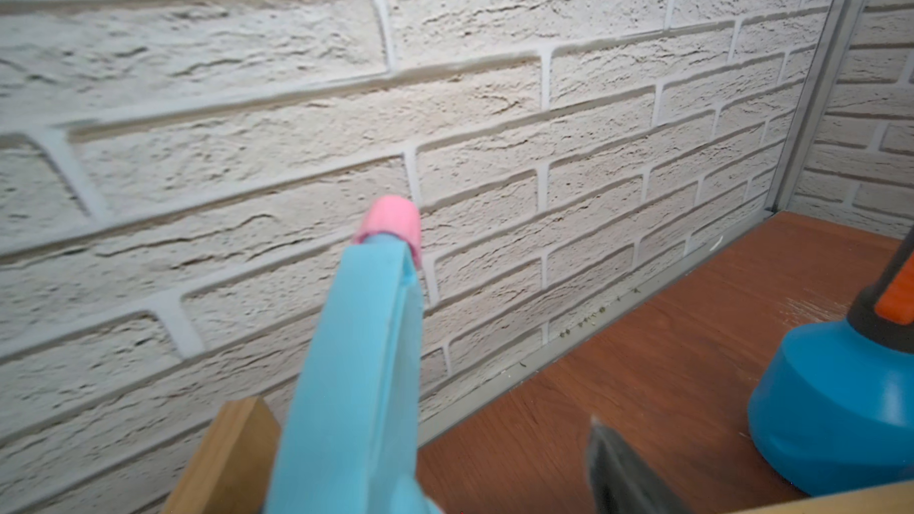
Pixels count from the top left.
For the fingertips to be even with the blue pump sprayer @ (857,397), the arm must advance 9.1 centimeters.
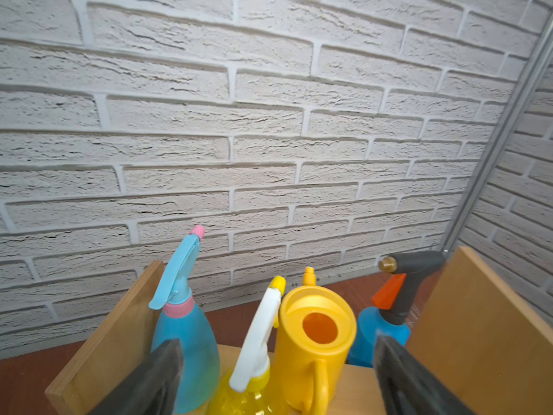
For the fingertips to be even with the blue pump sprayer @ (183,323), the arm must advance 11.0 centimeters.
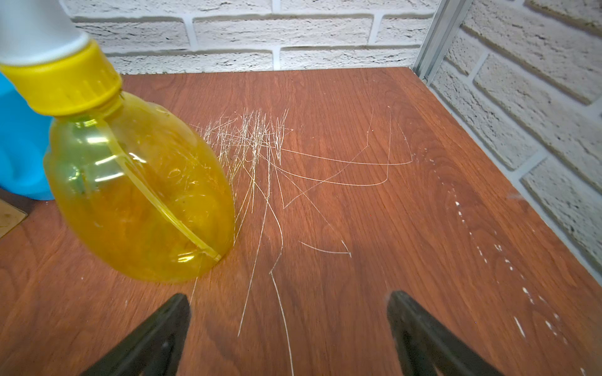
For the fingertips to be even with the translucent yellow spray bottle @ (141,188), the arm must advance 3.0 centimeters.
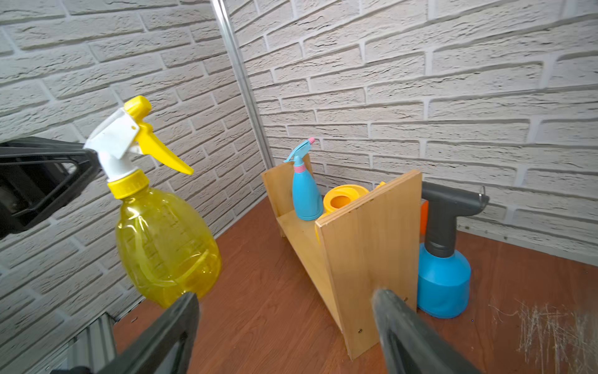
For the fingertips to be even with the translucent yellow spray bottle, the arm must advance 9.0 centimeters.
